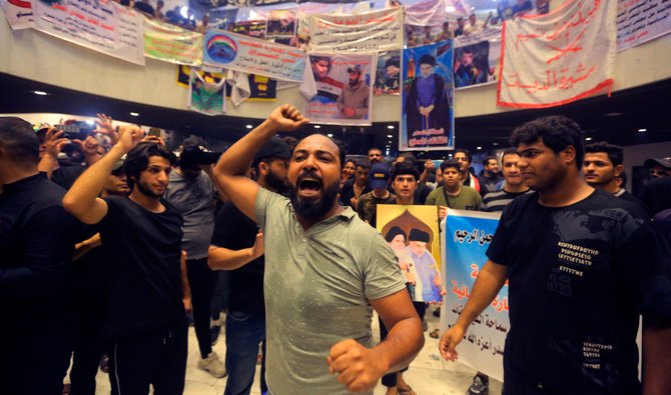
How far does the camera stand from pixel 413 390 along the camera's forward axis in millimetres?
2816

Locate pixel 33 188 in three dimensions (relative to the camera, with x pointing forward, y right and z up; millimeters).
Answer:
(1547, -1575, 47)

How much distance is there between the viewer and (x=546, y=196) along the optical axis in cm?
153

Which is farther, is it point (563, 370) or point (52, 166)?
point (52, 166)

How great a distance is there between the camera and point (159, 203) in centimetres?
197

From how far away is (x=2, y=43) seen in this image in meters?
5.46

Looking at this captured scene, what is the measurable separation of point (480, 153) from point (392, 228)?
15377 millimetres

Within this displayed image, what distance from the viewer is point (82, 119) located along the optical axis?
7758 mm

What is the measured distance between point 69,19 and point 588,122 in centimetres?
1302

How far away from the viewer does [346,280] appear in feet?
3.64

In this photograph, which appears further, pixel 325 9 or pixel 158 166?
pixel 325 9

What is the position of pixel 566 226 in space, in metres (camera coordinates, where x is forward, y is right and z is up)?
(1.38, 1.08, -0.14)

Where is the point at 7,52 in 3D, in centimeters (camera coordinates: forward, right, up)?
(556, -615, 272)

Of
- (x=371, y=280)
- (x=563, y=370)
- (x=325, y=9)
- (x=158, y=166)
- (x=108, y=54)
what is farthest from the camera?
(x=325, y=9)

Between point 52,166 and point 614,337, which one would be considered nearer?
point 614,337

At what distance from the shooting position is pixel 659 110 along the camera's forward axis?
705cm

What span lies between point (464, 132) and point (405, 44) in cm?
405

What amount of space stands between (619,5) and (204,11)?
11472 mm

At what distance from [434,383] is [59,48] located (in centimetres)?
921

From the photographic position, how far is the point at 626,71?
556 cm

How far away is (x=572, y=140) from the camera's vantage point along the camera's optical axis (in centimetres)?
147

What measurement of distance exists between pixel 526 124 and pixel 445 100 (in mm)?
7049

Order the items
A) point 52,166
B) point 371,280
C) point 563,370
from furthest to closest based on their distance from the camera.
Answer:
point 52,166 → point 563,370 → point 371,280
